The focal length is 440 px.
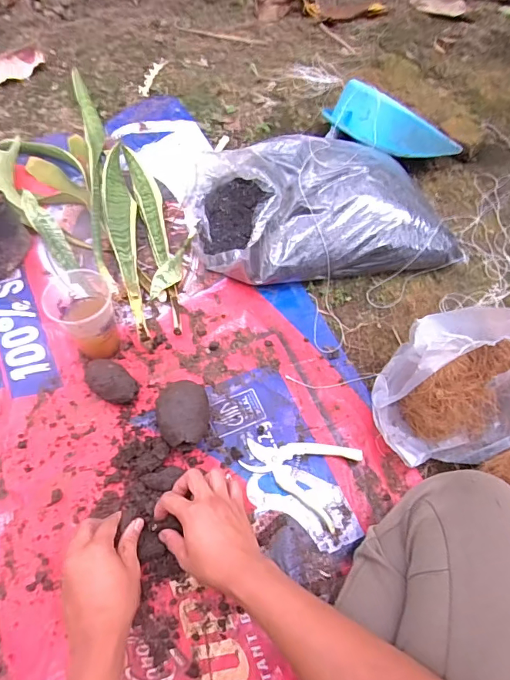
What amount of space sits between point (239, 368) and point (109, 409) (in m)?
0.203

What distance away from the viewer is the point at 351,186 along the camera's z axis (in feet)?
2.392

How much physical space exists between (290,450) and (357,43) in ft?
4.659

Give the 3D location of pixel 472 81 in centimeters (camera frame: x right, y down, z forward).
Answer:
(62.8, -74.6, 126.6)

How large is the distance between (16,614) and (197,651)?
21.9cm

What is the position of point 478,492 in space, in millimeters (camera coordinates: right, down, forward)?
(227, 155, 446)

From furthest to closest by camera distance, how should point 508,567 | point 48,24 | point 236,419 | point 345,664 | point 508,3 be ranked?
point 508,3, point 48,24, point 236,419, point 508,567, point 345,664

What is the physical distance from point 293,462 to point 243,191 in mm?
504

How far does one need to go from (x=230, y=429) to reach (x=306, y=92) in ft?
3.133

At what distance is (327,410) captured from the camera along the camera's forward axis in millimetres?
650

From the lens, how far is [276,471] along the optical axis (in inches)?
23.66

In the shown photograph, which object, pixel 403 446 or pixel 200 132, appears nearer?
pixel 403 446

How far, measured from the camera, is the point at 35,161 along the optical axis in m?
0.991

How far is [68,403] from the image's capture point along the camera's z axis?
651mm

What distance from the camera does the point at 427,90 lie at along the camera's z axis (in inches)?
47.29

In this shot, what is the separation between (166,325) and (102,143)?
1.933ft

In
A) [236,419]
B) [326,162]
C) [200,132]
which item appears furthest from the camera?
[200,132]

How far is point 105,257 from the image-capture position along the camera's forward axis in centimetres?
77.5

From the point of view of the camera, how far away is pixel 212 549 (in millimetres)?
464

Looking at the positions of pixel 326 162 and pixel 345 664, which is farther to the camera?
pixel 326 162

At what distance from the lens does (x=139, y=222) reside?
84.4cm

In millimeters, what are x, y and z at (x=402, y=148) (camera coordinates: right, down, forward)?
(297, -385, 882)

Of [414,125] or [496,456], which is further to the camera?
[414,125]
